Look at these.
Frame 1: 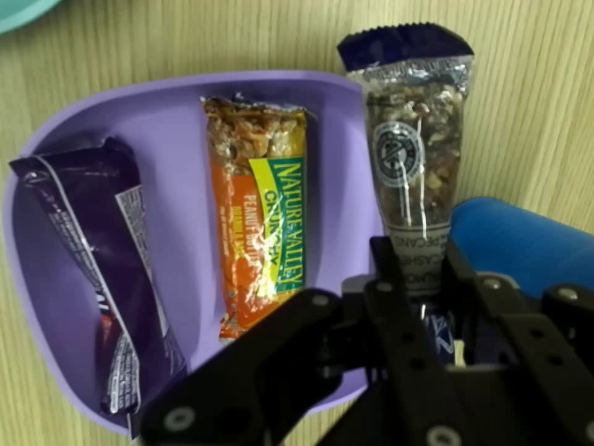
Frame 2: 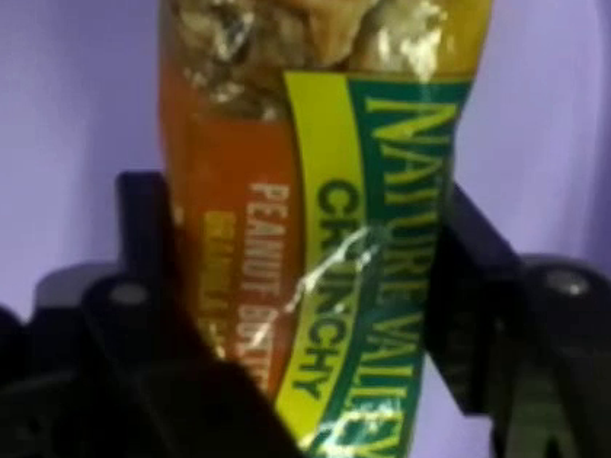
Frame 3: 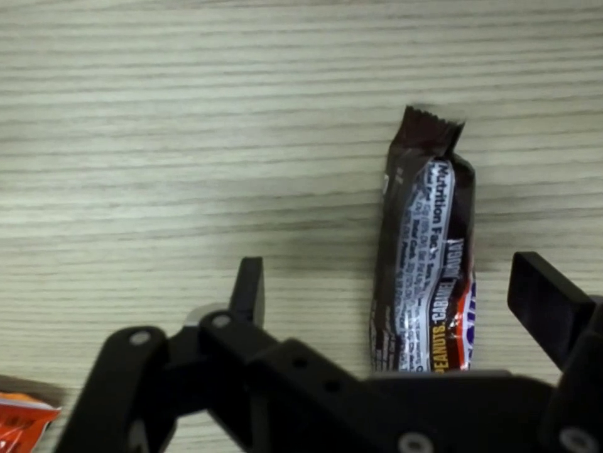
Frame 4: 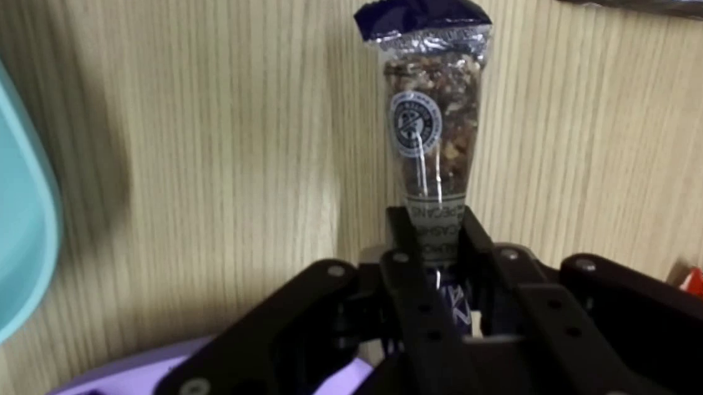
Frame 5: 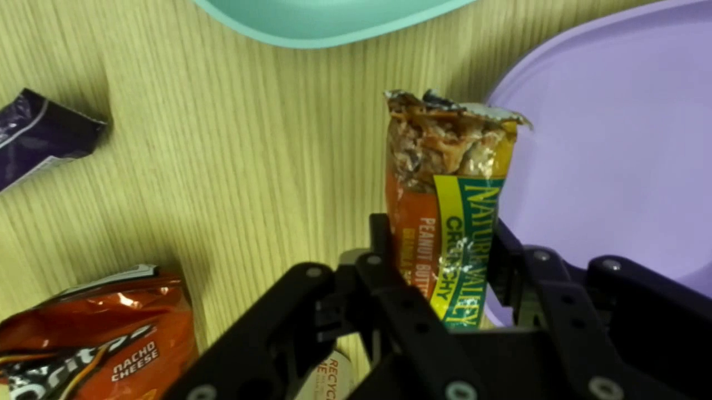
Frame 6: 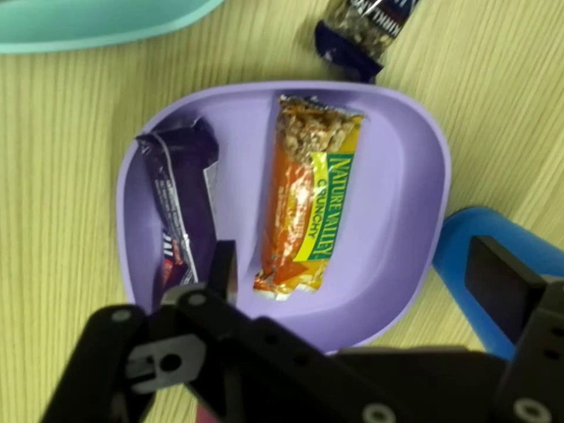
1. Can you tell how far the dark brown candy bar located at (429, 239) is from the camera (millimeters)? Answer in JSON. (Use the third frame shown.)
{"answer_mm": 154}
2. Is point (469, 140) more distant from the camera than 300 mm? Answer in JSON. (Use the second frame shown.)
{"answer": false}
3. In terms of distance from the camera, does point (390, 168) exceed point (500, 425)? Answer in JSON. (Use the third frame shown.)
{"answer": true}
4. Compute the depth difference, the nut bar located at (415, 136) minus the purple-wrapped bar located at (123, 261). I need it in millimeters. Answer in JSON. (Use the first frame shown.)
{"answer_mm": -53}
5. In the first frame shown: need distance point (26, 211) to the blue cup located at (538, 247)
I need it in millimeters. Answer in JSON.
{"answer_mm": 225}
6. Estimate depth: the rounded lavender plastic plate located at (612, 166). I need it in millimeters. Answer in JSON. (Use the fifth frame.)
{"answer_mm": 224}
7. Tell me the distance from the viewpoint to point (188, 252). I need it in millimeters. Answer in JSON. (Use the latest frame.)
{"answer_mm": 227}
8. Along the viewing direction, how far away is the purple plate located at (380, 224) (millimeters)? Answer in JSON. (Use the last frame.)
{"answer_mm": 294}
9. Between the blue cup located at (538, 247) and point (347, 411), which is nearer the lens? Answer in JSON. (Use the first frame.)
{"answer": "point (347, 411)"}
